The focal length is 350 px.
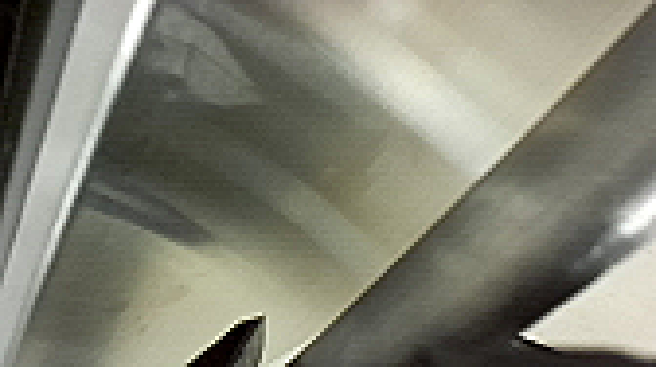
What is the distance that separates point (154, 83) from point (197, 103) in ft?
0.053

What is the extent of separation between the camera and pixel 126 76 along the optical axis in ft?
0.350

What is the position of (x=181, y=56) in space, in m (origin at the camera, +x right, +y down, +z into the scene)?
(-0.045, -0.040, 0.110)

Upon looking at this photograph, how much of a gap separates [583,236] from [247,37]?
228 millimetres

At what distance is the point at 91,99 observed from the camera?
10.8 cm

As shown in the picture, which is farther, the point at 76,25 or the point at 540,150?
the point at 540,150

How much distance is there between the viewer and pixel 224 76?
0.123 m

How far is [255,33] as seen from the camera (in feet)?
0.381

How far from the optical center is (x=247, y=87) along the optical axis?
0.130 meters

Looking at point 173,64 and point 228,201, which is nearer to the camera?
point 173,64

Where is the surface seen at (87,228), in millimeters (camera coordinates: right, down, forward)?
(-98, 19, 144)

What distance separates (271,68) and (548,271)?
0.727ft

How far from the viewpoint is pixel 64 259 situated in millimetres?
151

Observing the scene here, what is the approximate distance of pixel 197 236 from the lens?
0.180 m

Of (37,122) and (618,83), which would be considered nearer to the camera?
(37,122)

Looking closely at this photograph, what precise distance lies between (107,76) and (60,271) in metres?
0.102

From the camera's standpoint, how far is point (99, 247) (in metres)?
0.155

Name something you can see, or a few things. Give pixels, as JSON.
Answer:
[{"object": "bar", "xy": [509, 244]}]
